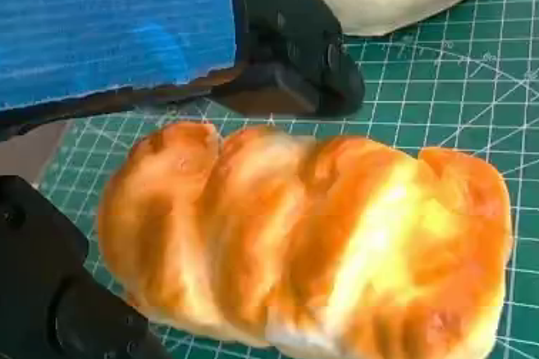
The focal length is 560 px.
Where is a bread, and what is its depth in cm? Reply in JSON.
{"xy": [341, 248], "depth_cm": 12.4}
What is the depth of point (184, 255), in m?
0.14
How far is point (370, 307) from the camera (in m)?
0.12
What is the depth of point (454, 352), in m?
0.12
